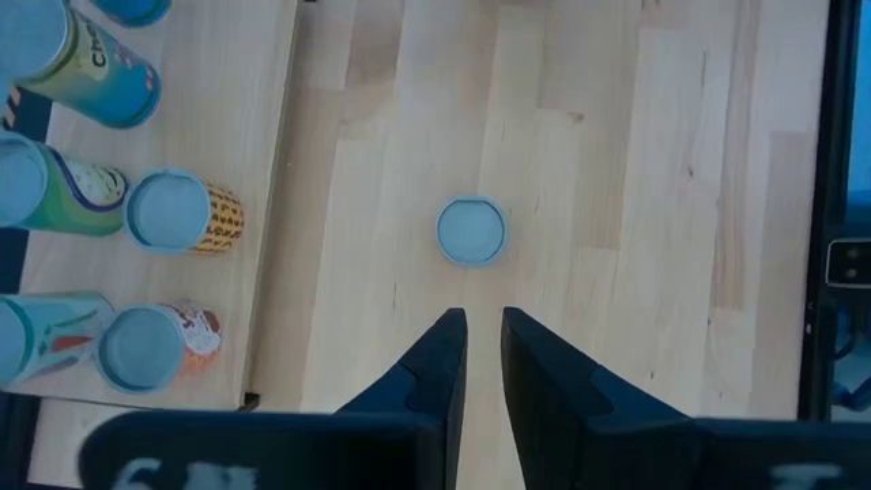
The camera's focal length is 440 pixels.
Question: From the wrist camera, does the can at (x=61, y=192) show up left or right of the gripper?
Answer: Left.

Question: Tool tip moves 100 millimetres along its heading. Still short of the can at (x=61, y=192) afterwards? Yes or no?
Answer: Yes.

